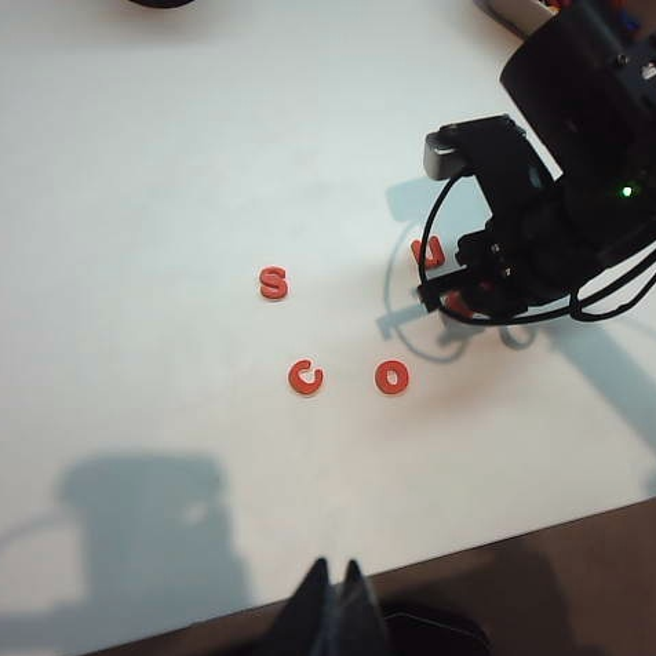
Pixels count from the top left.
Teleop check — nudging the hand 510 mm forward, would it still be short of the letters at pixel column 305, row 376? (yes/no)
No.

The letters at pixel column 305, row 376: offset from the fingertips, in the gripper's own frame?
0.058 m to the left / 0.163 m down / 0.307 m forward.

